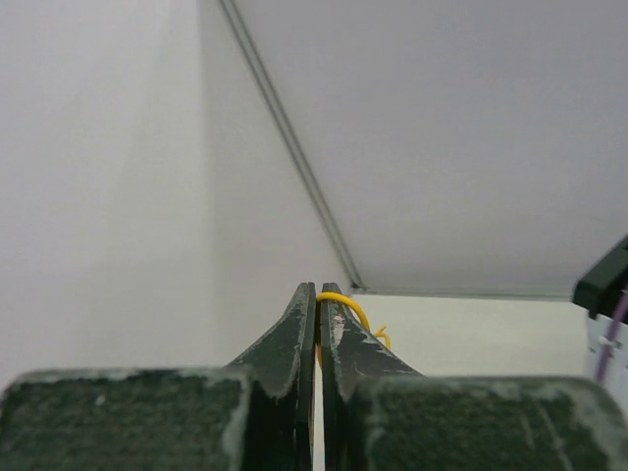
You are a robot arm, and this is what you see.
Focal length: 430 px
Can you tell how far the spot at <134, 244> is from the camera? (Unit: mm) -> 730mm from the camera.
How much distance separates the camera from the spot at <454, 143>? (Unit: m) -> Around 0.867m.
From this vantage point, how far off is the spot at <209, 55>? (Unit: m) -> The depth is 0.880m.
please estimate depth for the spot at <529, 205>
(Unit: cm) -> Its depth is about 87.0cm.
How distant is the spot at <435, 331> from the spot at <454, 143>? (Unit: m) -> Somewhere around 0.417m.
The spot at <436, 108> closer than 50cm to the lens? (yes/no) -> No.
